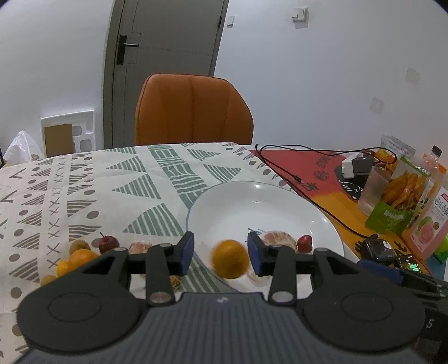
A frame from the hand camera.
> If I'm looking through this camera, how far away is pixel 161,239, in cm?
Pixel 161,239 sits about 24.3 cm away.
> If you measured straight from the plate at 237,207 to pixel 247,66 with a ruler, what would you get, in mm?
Just about 1244 mm.
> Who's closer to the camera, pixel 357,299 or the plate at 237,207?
I'd say pixel 357,299.
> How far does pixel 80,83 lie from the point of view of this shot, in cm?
The camera is 111.0 cm from pixel 80,83.
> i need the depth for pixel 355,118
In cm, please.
Maybe 68.3 cm.
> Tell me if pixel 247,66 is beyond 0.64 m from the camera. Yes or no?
yes
